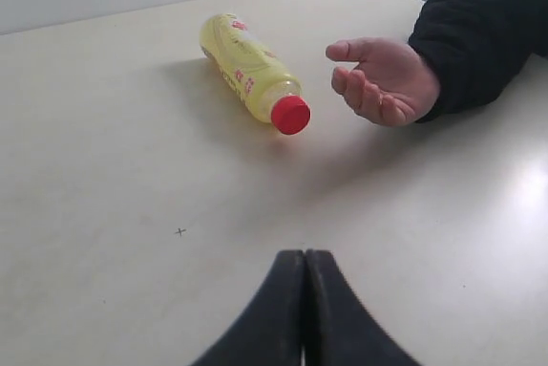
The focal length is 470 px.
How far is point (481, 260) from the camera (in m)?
0.43
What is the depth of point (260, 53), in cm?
53.0
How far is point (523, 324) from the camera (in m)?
0.39
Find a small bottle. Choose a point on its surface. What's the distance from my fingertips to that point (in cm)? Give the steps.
Where the fingertips would meet: pixel (310, 285), depth ≈ 12.0 cm
Small bottle: pixel (258, 76), depth ≈ 50.4 cm
Ahead = object depth - fingertip depth = 50.4 - 12.0 = 38.4 cm
Right of the fingertips ≈ -5.1 cm
Down from the fingertips ≈ -12.1 cm
Straight-line distance = √(ahead² + right² + down²) = √(38.4² + (-5.1)² + (-12.1)²) = 40.6 cm
